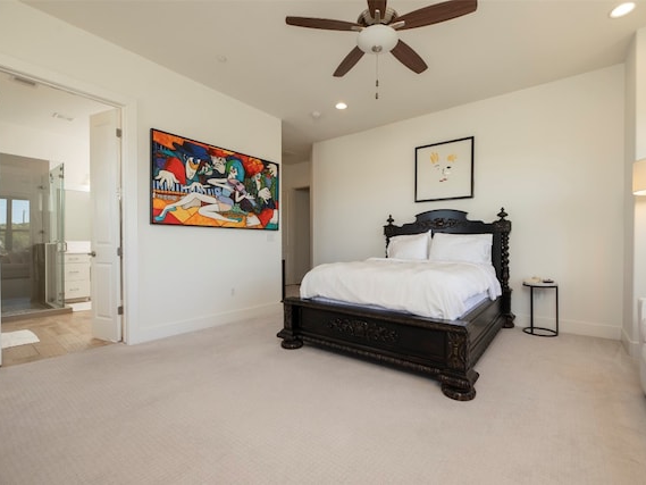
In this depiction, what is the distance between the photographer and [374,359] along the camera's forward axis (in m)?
2.57

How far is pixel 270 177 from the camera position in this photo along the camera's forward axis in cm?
466

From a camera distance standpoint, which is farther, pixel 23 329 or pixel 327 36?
pixel 23 329

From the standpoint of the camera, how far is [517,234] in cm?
377

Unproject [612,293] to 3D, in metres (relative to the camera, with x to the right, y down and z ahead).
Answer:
(3.14, 0.55, 3.19)

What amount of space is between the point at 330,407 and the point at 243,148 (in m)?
3.52

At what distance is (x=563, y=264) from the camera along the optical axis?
3467mm

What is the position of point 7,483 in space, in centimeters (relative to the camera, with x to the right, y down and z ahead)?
(-137, 105, 143)

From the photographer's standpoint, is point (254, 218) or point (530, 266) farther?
point (254, 218)

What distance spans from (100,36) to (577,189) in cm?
518

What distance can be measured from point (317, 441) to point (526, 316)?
10.7 feet

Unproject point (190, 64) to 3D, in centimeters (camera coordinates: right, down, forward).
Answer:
(-142, -192, 342)

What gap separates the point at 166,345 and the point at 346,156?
3.97 metres

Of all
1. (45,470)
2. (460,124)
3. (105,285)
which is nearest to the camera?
(45,470)

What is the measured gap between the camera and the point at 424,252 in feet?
12.9

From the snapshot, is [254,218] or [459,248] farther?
[254,218]

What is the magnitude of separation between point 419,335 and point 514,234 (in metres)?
2.39

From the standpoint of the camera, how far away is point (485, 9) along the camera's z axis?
8.00ft

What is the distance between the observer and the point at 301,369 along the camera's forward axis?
8.39ft

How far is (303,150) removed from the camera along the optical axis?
646cm

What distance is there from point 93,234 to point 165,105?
1.64 meters

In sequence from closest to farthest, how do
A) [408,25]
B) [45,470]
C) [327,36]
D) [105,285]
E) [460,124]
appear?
[45,470]
[408,25]
[327,36]
[105,285]
[460,124]

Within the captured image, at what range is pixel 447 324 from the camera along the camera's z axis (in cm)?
212
